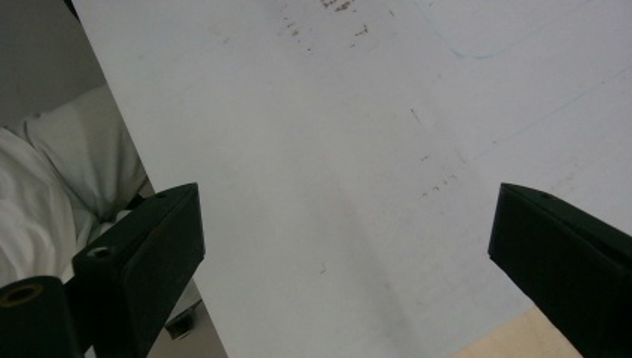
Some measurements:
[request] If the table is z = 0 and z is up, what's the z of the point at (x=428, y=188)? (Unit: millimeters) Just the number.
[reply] 0
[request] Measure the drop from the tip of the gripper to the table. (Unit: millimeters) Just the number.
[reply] 163
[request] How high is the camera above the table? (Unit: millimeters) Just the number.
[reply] 275
